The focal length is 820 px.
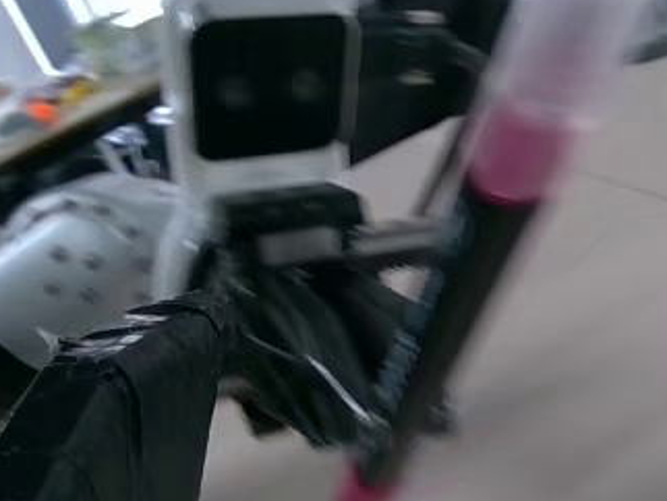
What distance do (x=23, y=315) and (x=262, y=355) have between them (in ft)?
0.428

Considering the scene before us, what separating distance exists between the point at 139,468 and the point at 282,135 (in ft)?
0.493

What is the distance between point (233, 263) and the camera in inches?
8.10

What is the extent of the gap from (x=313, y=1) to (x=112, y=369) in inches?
5.70

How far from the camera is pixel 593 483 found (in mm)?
277

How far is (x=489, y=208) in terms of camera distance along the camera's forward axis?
4.28 inches

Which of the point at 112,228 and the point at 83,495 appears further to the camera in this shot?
the point at 112,228

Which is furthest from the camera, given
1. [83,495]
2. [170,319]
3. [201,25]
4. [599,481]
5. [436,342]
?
[599,481]

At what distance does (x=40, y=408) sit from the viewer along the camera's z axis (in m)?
0.071

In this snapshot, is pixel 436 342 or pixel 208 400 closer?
pixel 208 400

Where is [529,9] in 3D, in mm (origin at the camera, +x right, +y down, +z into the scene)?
(24, -30, 99)

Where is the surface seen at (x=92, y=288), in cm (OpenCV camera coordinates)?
(-8.0, 1.3, 28.3)

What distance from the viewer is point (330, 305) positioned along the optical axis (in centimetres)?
19.5

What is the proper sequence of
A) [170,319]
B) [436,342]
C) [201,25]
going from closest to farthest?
[170,319]
[436,342]
[201,25]

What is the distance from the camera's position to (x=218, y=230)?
0.697ft

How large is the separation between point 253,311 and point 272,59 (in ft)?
0.203

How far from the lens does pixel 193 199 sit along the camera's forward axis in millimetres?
223

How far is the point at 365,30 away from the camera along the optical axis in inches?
8.44

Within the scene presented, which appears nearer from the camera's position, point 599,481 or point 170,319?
point 170,319

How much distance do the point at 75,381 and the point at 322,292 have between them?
0.128m

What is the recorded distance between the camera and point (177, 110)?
0.686ft

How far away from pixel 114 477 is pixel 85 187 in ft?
0.791

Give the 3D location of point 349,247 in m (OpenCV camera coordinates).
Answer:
(0.004, -0.001, 0.208)
